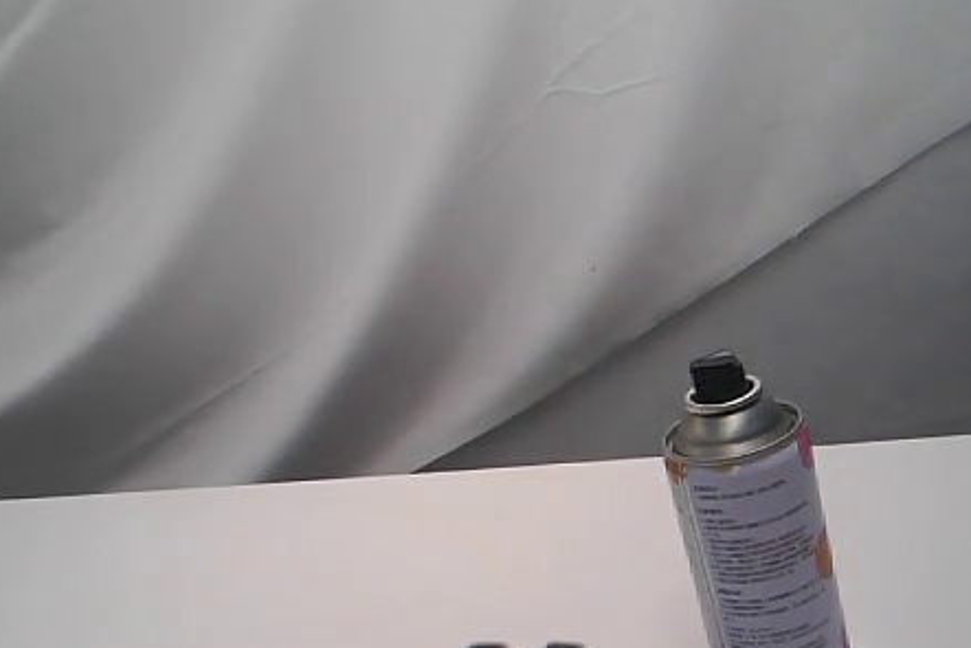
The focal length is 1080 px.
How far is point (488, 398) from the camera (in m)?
1.09
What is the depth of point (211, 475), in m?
1.26
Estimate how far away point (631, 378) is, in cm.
103.7
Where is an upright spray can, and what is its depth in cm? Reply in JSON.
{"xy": [759, 570], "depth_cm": 44.6}
